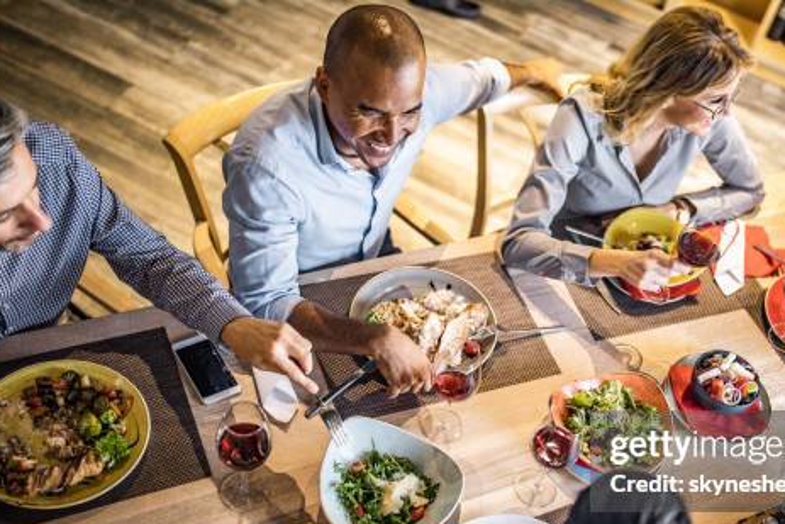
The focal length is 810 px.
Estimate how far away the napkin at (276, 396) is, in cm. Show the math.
Opposite edges: (268, 371), (286, 424)
True span parallel to the image plane ≈ 11.5 cm
Apparent span = √((286 − 268)² + (424 − 371)²) = 56 px
Distance from the camera = focal length × true span ÷ apparent span = 810 × 11.5 ÷ 56 = 166.3 cm
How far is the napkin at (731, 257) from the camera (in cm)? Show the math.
Opposite edges: (729, 221), (728, 295)
True span parallel to the image plane ≈ 19.1 cm
Apparent span = √((729 − 728)² + (295 − 221)²) = 74 px
Distance from the camera = focal length × true span ÷ apparent span = 810 × 19.1 ÷ 74 = 209.1 cm
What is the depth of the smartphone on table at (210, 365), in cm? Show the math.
Opposite edges: (193, 334), (226, 400)
True span parallel to the image plane ≈ 14.9 cm
Apparent span = √((226 − 193)² + (400 − 334)²) = 74 px
Distance from the camera = focal length × true span ÷ apparent span = 810 × 14.9 ÷ 74 = 163.1 cm
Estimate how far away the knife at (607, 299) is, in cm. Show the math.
Opposite edges: (599, 280), (620, 314)
True span parallel to the image plane ≈ 9.7 cm
Apparent span = √((620 − 599)² + (314 − 280)²) = 40 px
Distance from the camera = focal length × true span ÷ apparent span = 810 × 9.7 ÷ 40 = 196.4 cm
